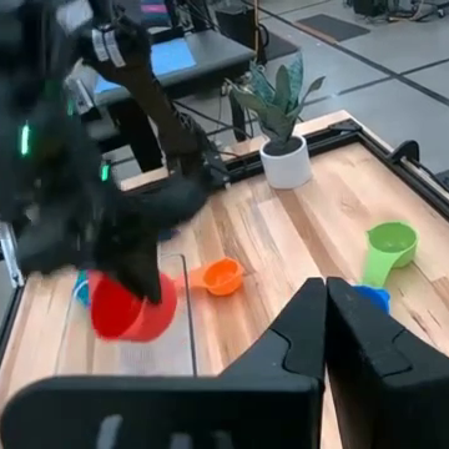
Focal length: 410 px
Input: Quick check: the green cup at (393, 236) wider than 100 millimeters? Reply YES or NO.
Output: NO.
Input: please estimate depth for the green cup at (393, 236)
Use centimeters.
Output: About 61.9 centimeters.
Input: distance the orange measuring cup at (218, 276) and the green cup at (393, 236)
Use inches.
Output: About 10.9 inches.
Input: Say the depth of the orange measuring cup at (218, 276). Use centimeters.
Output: About 64.2 centimeters.
